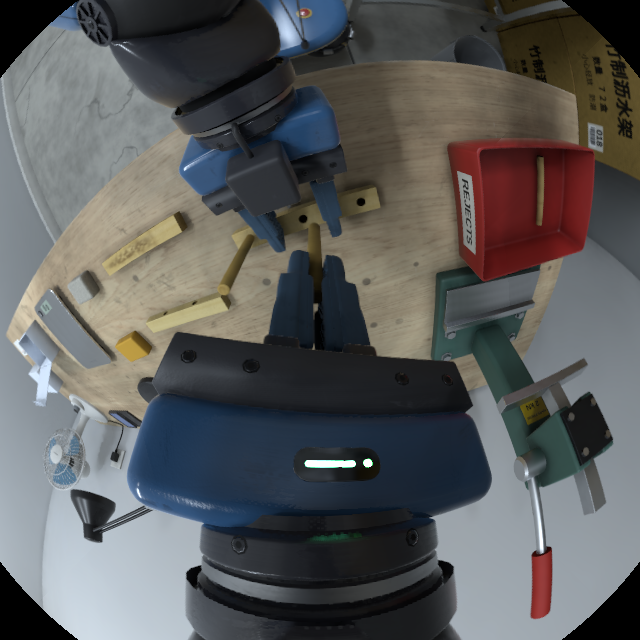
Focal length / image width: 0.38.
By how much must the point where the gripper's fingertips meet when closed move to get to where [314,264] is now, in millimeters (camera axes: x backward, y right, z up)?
(10, 1, 3)

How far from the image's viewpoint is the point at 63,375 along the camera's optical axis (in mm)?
486

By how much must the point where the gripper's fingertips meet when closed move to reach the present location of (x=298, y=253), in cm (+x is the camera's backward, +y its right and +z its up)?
(1.6, -0.8, 0.8)

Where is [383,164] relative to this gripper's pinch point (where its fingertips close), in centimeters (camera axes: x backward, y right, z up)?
(-5.4, 6.8, 12.7)

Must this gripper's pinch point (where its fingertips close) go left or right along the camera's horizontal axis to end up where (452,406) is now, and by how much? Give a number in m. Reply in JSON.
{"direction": "right", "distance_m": 0.044}

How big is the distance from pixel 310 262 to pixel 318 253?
0.013 metres

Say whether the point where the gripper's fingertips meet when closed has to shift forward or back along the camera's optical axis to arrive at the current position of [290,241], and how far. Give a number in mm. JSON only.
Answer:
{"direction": "forward", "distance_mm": 112}

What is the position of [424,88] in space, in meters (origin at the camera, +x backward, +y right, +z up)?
(-0.143, 0.102, 0.227)

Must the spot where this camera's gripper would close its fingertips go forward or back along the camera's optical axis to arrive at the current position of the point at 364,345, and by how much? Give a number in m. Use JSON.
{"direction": "back", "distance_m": 0.063}

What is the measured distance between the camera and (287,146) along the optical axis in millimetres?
107

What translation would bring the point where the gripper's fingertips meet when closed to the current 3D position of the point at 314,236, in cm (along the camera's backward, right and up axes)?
(-2.1, 0.0, 3.2)

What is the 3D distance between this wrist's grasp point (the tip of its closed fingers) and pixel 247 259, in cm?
15.5

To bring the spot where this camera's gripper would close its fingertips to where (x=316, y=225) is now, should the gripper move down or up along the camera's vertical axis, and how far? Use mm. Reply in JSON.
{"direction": "up", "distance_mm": 48}

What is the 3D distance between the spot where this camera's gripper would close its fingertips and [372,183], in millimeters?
142

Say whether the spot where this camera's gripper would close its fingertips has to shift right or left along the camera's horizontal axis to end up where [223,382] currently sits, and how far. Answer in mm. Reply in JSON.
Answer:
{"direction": "left", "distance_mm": 20}

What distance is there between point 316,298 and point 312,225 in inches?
3.66

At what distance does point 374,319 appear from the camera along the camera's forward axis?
1.134 feet

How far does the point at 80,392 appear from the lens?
0.554 metres

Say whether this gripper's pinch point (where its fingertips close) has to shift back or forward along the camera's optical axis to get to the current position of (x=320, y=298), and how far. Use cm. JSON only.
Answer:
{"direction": "back", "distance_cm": 2.5}
